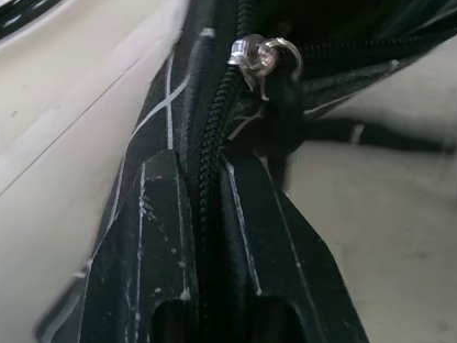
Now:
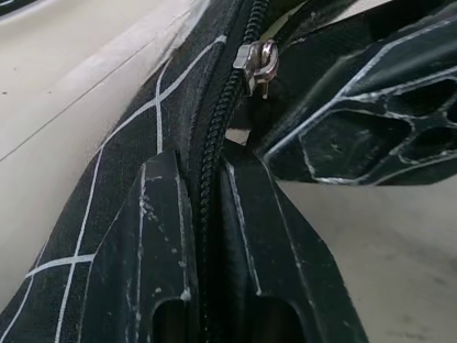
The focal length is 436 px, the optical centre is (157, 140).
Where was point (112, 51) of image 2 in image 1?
[121, 54]
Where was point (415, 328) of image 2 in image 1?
[453, 336]
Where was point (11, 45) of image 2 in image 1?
[22, 61]
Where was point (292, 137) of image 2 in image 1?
moved
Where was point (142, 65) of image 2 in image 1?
[151, 66]
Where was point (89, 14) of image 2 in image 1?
[98, 19]
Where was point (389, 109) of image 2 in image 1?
moved
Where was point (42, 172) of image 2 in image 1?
[52, 189]
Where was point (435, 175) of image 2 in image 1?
moved
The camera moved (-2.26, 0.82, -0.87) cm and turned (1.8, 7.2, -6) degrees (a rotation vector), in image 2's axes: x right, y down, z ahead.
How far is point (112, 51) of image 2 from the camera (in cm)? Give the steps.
Same point in image 1: (121, 54)
Lens distortion: small
Corrected for the turn = (121, 54) rotated by (-1.8, -7.2, 6) degrees = (74, 61)
Shift in x = 74 − 112 = -38 px
Pixels from centre = 74 − 157 = -83 px
Depth = (focal length × move right − pixels from centre × move ahead) / shift = (436 × (-2.26) − (-83) × (-0.87)) / (-38) = (-985.36 − 72.21) / (-38) = -1057.57 / (-38) = 27.8 cm
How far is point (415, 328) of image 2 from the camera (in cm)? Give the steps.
Same point in image 1: (453, 336)
Lens distortion: too large to triangulate
Estimated depth ≈ 15.0 cm
